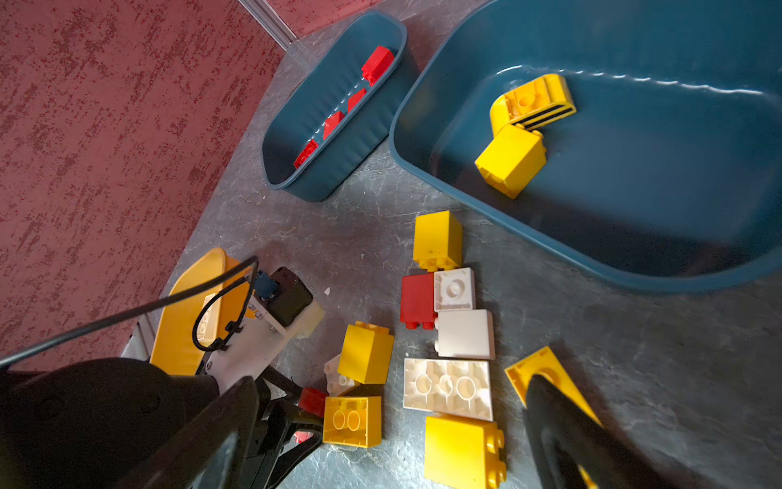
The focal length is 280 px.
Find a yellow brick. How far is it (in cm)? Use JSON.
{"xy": [462, 464], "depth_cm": 16.2}
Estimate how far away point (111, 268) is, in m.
0.597
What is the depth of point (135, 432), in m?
0.105
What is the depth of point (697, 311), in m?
0.151
